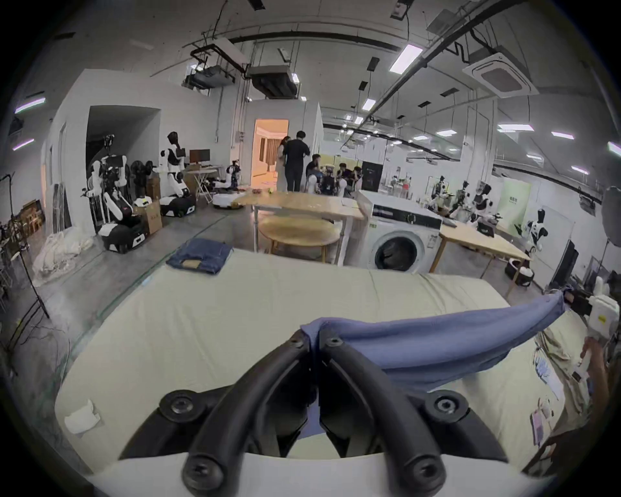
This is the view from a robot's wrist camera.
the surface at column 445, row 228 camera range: 1.30 meters
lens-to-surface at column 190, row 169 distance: 3.61 meters
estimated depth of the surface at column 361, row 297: 0.70 meters
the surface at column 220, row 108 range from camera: 4.06 meters
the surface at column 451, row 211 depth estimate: 4.33 meters
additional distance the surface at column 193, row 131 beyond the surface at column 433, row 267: 2.36 meters
